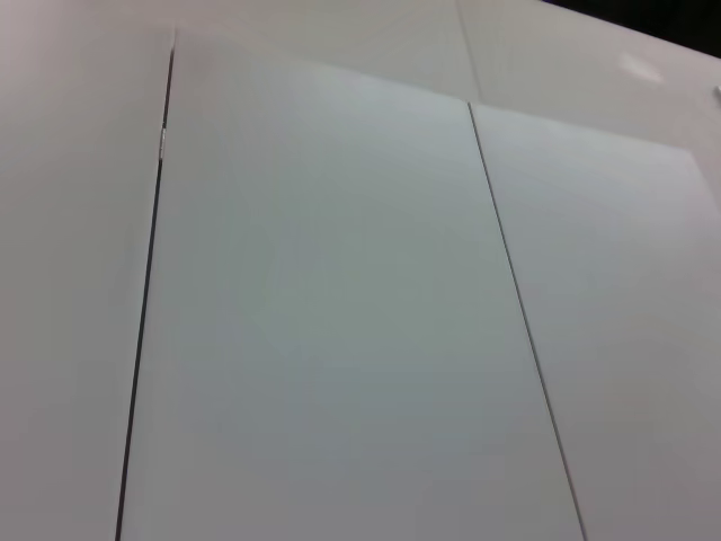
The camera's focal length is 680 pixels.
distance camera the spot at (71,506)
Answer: 48.2 cm
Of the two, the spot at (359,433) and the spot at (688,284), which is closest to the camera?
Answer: the spot at (359,433)
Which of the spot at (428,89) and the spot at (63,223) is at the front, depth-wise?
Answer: the spot at (63,223)
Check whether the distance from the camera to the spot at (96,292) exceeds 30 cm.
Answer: yes
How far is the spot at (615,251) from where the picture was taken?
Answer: 84.4 cm
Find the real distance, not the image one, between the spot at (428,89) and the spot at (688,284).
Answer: 41.1 cm
